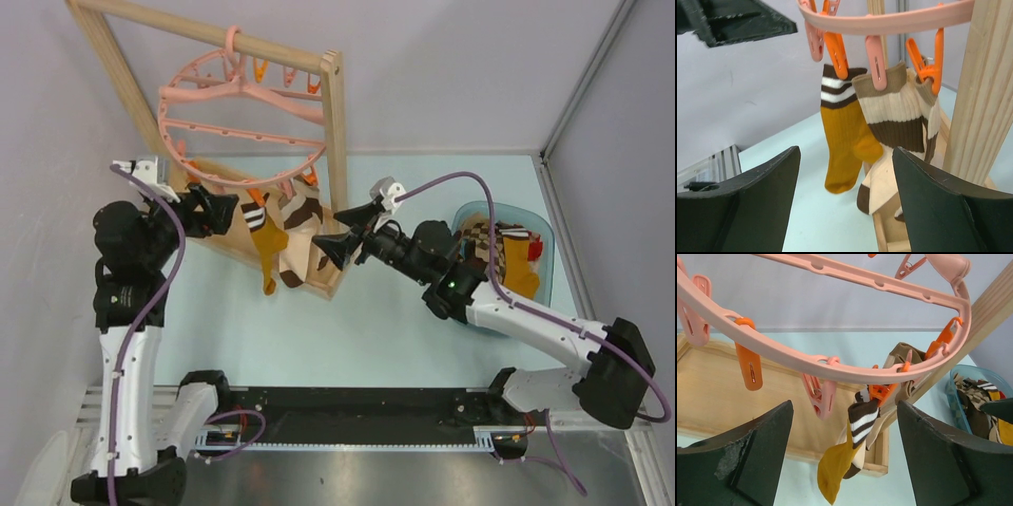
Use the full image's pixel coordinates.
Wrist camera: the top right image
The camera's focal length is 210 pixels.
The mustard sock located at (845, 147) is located 19.4 cm from the end effector's fingertips.
